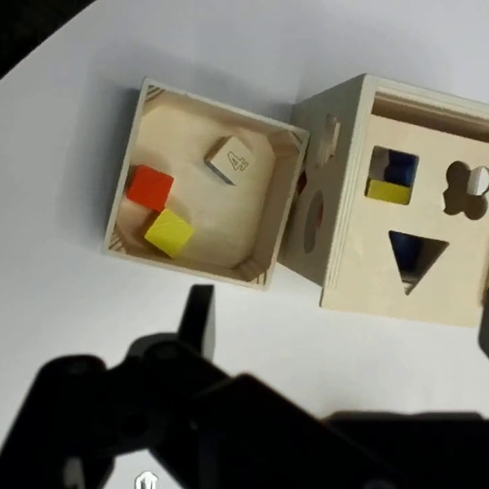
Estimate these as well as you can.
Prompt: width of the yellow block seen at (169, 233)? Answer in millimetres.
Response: The yellow block seen at (169, 233): about 32 mm.

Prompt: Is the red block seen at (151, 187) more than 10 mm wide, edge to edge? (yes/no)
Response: Yes.

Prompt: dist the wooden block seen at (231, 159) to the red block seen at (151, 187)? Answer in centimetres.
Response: approx 6.9 cm

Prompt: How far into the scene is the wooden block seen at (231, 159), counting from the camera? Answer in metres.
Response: Maybe 0.412 m.

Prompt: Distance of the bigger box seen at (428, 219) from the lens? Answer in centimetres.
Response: Estimated at 35.3 cm.

